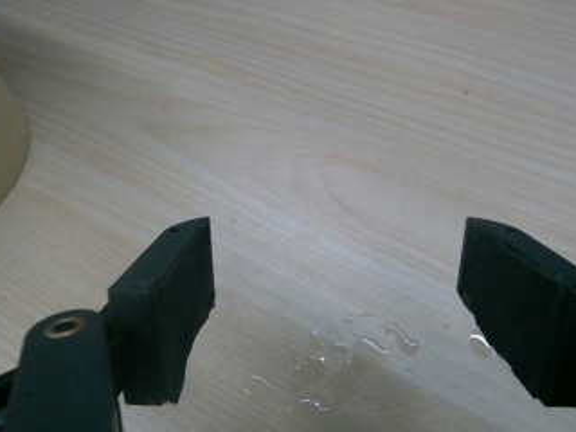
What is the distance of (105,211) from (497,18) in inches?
10.23

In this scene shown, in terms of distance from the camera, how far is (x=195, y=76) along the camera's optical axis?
213mm

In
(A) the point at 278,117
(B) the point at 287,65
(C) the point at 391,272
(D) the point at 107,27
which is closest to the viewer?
(C) the point at 391,272

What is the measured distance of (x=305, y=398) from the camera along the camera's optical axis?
121 millimetres

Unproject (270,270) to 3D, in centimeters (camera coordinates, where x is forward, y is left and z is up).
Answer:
(14.6, 0.6, -2.0)

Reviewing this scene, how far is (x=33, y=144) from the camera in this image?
18.5 cm

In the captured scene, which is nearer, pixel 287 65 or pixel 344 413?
pixel 344 413

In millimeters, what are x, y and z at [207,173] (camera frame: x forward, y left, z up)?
(174, 35, 19)

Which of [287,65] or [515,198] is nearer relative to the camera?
[515,198]

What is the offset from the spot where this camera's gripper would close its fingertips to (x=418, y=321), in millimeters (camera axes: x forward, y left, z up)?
(22, -33, -30)

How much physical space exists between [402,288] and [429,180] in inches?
2.17

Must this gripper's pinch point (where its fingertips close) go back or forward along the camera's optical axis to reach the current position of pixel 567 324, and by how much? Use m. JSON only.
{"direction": "back", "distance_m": 0.047}

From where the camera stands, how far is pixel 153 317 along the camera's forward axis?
0.213ft

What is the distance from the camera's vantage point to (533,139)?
18.5 cm

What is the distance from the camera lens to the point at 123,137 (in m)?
0.187

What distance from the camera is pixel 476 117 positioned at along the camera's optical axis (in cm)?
19.4

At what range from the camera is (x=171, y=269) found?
7.2cm

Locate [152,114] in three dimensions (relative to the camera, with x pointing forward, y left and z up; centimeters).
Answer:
(19.6, 6.7, 5.1)

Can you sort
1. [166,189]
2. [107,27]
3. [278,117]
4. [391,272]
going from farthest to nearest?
[107,27], [278,117], [166,189], [391,272]

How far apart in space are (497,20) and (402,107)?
4.52 inches

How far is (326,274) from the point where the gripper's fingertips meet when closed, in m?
0.037

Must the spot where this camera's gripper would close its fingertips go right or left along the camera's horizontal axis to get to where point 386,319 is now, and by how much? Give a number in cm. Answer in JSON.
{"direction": "right", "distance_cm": 2.1}

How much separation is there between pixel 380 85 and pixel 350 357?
0.145 metres

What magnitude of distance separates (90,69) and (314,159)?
5.42 inches

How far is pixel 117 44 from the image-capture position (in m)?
0.231

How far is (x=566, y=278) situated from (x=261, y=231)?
108 millimetres

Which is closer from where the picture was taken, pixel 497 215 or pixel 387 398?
pixel 387 398
